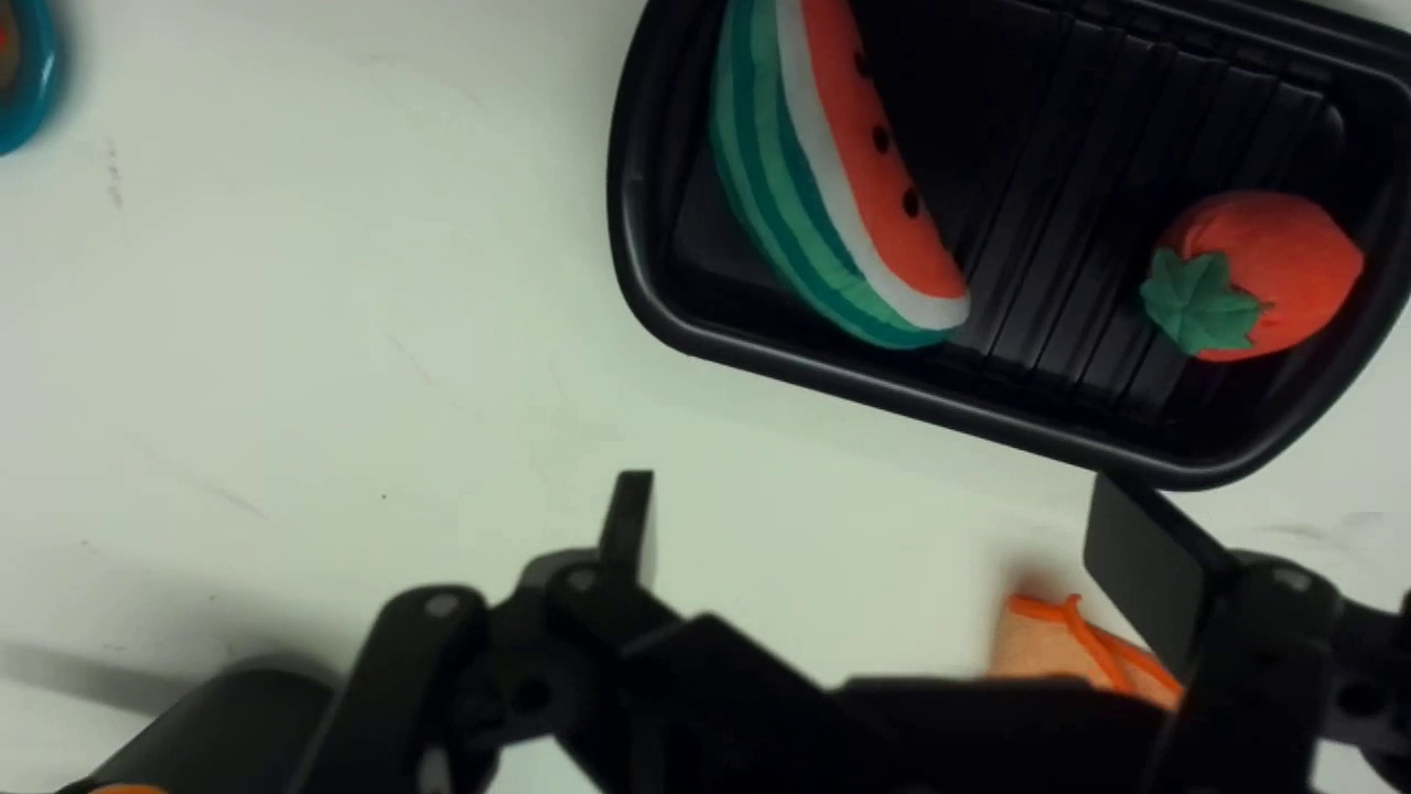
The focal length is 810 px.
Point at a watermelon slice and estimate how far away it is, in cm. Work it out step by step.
Location: (825, 202)
Edges: (735, 213), (894, 146)
Size in the image = sqrt((894 - 735)^2 + (213 - 146)^2) = 173 px
Actual size: about 5.2 cm
Depth = focal length * actual size / size in the image = 810 * 5.2 / 173 = 24.3 cm
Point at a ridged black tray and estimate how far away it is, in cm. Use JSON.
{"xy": [1095, 111], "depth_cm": 27.0}
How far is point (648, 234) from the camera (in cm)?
27.1
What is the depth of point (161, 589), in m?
0.364
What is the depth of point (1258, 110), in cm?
26.5
